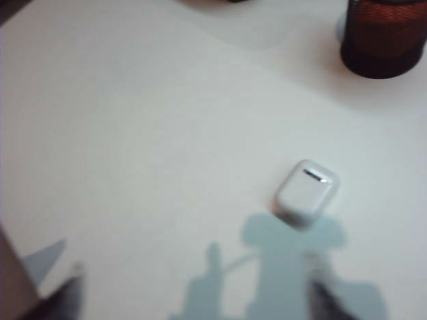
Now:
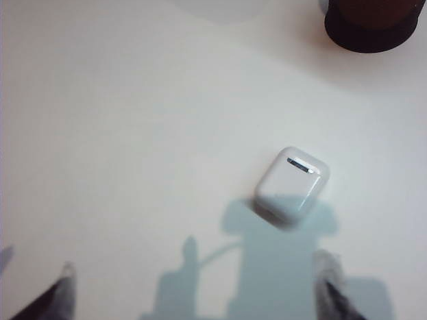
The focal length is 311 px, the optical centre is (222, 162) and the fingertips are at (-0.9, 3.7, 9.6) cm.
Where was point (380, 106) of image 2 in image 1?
[387, 126]
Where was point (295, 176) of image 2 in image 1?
[309, 184]
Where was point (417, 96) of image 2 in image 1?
[420, 118]
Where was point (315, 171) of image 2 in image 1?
[328, 181]
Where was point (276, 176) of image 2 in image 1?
[293, 184]
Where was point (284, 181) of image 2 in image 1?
[300, 188]
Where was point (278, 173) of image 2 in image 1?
[295, 181]
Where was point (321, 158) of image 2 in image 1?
[332, 169]
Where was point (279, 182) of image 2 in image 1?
[296, 190]
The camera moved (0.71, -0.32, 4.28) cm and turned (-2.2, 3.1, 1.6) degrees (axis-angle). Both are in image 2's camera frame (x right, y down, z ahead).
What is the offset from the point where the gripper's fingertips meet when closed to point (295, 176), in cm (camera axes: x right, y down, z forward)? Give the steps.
In image 1: (309, 184)
Lens distortion: small
Without the rotation = (309, 184) rotated by (2.2, -3.1, -1.6) degrees = (291, 170)
Disparity in y = 170 - 176 = -6 px, too small to triangulate
Depth ≈ 23.4 cm
Right of the camera = (x - centre x) × depth / focal length = (295 - 222) × 23.4 / 311 = 5.5 cm
Down from the camera = (y - centre y) × depth / focal length = (176 - 162) × 23.4 / 311 = 1.1 cm
From the fingertips = (right, down, depth) - fingertips = (5.5, 1.1, 23.4) - (-0.9, 3.7, 9.6) = (6.4, -2.6, 13.8) cm
Between the fingers? no
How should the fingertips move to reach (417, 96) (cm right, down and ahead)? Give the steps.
In image 1: (420, 118)
Lens distortion: small
Without the rotation = (420, 118) rotated by (2.2, -3.1, -1.6) degrees = (397, 102)
Disparity in x = 397 - 417 = -20 px
Pixels from centre = 397 - 222 = 175 px
Depth = (focal length × move right - pixels from centre × move ahead) / disparity = (311 × 0.71 - 175 × 4.28) / (-20) = (220.81 - 749) / (-20) = -528.19 / (-20) = 26.4 cm
Right of the camera ≈ 16.4 cm
Down from the camera ≈ -5.5 cm
From the fingertips = (right, down, depth) - fingertips = (16.4, -5.5, 26.4) - (-0.9, 3.7, 9.6) = (17.3, -9.2, 16.8) cm
Between the fingers? no
